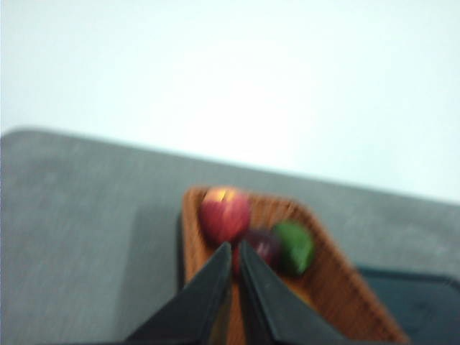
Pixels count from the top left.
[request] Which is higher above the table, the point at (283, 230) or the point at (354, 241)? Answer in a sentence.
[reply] The point at (283, 230) is higher.
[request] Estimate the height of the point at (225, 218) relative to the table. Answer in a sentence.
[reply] It's 6.4 cm up.
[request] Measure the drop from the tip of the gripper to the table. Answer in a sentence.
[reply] The drop is 19.4 cm.
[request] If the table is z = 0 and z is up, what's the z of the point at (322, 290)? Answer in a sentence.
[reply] It's 2.5 cm up.
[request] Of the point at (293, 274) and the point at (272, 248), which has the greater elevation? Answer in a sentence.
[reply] The point at (272, 248) is higher.
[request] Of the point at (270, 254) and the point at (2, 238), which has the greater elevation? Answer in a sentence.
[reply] The point at (270, 254) is higher.
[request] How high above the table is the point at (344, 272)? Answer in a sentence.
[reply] Its height is 5.8 cm.
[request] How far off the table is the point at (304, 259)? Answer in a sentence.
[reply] It's 4.8 cm up.
